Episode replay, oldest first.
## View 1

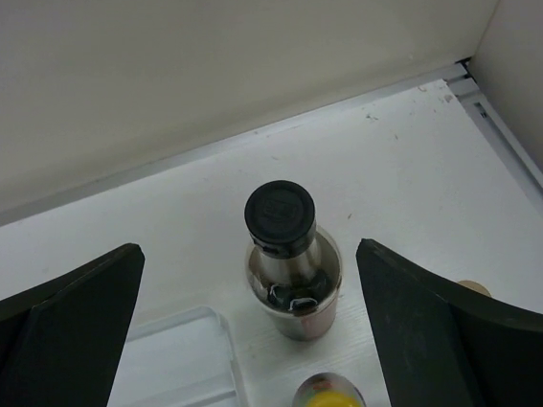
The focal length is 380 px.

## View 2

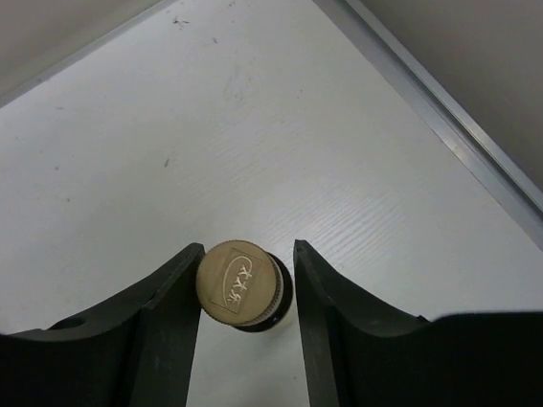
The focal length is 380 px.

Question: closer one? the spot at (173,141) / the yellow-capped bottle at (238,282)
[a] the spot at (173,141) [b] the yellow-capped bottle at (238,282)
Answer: b

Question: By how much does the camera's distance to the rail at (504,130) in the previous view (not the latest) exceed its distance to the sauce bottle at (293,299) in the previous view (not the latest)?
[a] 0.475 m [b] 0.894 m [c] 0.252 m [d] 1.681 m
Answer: c

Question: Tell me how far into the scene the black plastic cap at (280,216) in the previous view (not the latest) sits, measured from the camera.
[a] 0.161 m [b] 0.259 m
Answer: a

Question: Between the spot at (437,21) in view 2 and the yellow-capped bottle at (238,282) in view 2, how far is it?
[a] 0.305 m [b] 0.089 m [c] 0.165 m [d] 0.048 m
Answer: a

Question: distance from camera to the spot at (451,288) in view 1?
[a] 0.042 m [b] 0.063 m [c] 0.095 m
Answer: c

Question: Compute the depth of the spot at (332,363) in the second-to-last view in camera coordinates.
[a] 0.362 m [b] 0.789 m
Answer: a

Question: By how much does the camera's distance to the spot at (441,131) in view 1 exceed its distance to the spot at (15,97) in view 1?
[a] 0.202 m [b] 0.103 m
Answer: b

